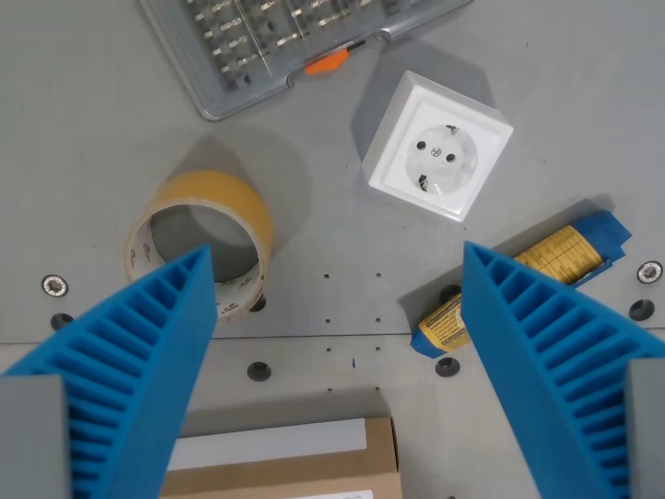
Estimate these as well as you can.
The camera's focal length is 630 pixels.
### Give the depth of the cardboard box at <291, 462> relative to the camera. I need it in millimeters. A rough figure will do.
452 mm

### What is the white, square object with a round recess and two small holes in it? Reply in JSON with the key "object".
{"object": "power socket"}

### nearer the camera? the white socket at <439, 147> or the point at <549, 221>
the white socket at <439, 147>

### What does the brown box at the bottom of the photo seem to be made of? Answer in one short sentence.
It seems to be made of cardboard.

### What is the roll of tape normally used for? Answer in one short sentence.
It is normally used for sticking things together or sealing packages.

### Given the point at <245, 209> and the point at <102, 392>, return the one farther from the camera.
the point at <245, 209>

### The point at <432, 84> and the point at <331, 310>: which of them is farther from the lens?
the point at <331, 310>

